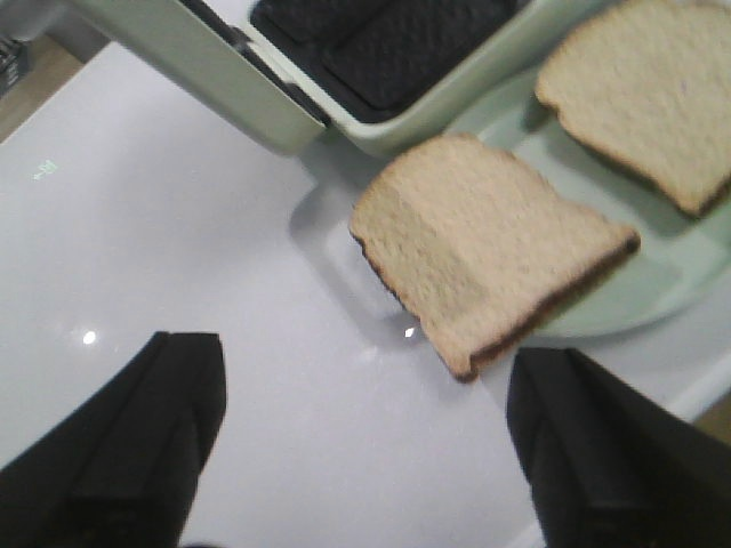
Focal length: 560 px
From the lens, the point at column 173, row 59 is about 24 cm away.
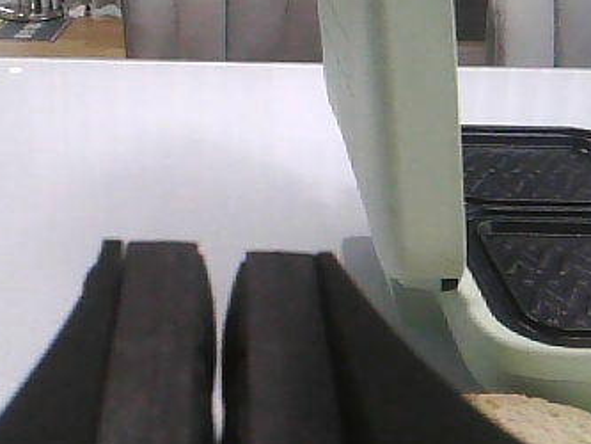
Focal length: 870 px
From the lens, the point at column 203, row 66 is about 88 cm away.
